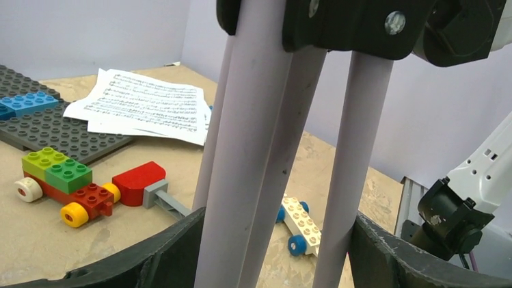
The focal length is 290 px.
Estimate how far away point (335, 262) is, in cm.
12.3
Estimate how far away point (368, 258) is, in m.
0.107
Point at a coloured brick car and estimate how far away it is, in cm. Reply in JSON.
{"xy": [56, 179], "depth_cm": 32.4}
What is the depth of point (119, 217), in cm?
36.5
